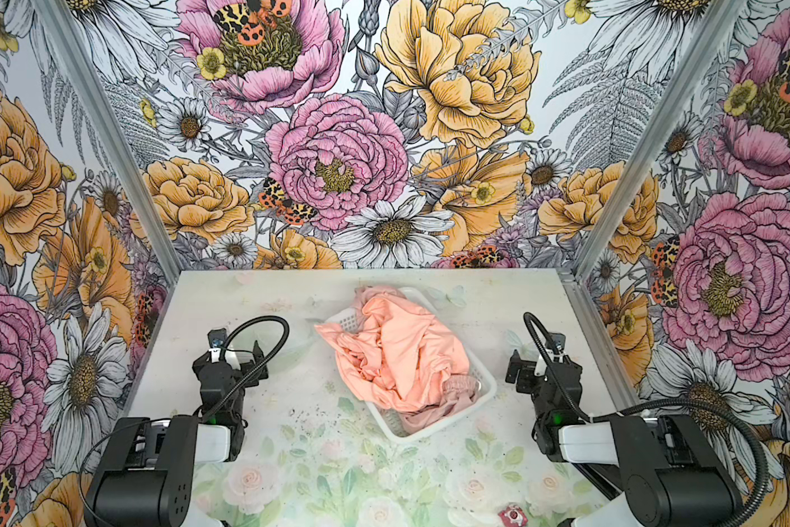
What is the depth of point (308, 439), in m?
0.92
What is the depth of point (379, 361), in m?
0.91
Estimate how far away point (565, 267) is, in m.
1.28
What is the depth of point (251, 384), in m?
0.87
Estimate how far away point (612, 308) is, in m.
1.14
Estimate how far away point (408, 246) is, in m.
1.22
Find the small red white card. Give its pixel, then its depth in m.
(513, 517), 0.764 m
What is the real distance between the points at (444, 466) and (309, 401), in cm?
32.4
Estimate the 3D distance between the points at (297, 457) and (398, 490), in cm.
21.8
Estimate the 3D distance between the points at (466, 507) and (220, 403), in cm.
51.2
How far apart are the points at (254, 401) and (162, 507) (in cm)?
52.4
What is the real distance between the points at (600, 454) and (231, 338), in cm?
62.7
